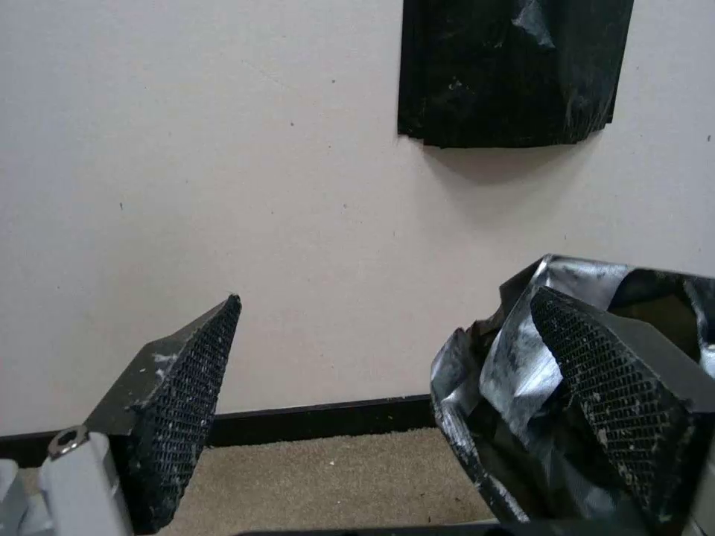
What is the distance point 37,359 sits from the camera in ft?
1.971

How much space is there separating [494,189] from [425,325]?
20.4 centimetres

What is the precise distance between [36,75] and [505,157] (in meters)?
0.665

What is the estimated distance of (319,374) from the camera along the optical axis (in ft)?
2.118

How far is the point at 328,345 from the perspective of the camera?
2.068 ft

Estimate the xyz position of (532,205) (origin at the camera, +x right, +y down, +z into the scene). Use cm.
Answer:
(28.0, -7.9, 57.9)

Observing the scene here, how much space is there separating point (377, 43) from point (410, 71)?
5.4 cm

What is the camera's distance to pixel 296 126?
522 mm

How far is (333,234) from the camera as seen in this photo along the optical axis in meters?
0.574

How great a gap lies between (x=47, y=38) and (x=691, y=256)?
3.306 ft

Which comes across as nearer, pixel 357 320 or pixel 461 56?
pixel 461 56

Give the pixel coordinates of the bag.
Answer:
[507, 357]

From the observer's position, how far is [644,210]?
23.12 inches

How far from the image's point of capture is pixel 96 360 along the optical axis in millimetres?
609

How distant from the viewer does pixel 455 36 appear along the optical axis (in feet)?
1.545

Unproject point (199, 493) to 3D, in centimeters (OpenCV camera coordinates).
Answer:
(-26.3, 27.7, 59.9)
